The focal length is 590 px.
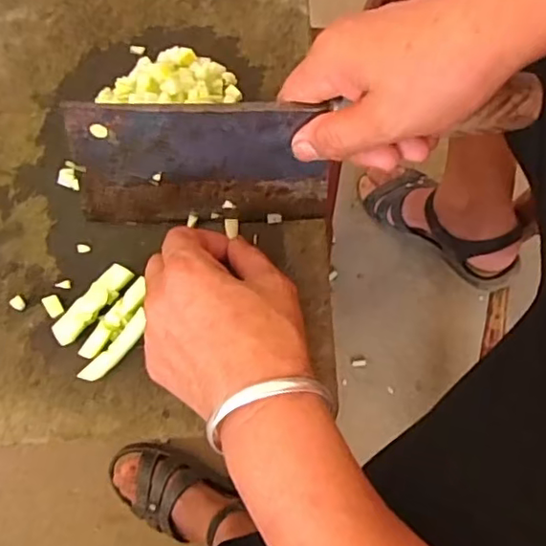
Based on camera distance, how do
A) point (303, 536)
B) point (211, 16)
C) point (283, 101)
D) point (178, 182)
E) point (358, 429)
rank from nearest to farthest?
point (303, 536) → point (283, 101) → point (178, 182) → point (211, 16) → point (358, 429)

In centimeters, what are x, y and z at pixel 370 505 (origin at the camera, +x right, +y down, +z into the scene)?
(4.1, 9.8, 24.6)

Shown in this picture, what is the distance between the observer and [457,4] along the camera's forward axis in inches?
10.24

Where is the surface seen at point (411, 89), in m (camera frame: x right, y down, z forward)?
(0.062, -0.082, 0.268)

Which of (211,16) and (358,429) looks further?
(358,429)

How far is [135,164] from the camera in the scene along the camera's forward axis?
13.48 inches

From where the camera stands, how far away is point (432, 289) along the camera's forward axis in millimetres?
781

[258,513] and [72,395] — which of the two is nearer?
[258,513]

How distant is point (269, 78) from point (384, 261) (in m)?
0.42

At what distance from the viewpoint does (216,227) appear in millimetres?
381

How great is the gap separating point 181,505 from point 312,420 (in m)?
0.45

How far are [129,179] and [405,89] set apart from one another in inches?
6.66

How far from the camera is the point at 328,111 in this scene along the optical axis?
312 millimetres

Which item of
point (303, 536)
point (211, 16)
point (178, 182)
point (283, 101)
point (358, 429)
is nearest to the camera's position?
point (303, 536)

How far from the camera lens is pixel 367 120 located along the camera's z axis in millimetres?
285

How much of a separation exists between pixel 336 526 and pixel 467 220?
1.597ft

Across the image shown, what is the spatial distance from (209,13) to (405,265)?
1.501 feet

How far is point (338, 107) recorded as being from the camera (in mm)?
310

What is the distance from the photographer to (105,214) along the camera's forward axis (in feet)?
1.23

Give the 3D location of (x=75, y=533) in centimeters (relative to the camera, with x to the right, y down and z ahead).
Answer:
(-24.7, 32.5, 71.1)

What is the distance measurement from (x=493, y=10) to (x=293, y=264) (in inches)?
7.07

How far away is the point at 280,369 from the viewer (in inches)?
10.76

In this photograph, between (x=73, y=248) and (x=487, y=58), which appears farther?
(x=73, y=248)
